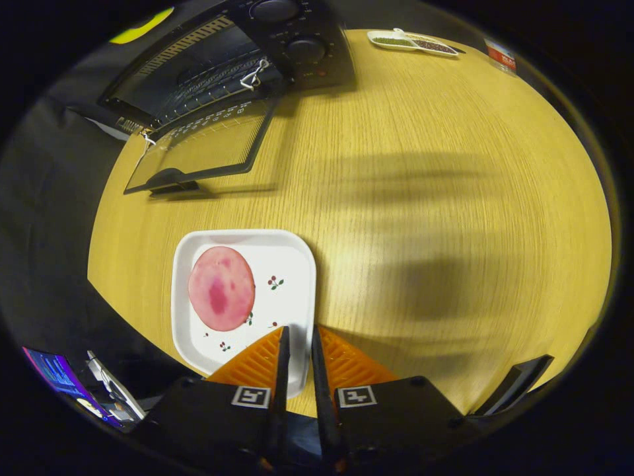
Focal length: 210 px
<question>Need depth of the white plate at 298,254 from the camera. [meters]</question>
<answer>Roughly 0.157 m from the viewpoint.</answer>
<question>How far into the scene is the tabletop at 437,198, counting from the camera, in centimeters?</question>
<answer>The depth is 13.3 cm.</answer>
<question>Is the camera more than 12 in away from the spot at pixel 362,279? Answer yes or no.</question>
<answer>no</answer>
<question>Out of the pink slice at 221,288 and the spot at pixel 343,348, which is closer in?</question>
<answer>I'd say the spot at pixel 343,348.</answer>
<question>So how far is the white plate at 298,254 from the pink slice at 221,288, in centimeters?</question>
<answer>Roughly 7.7 cm.</answer>
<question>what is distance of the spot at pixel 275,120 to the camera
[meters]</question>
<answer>It's about 0.202 m away.</answer>
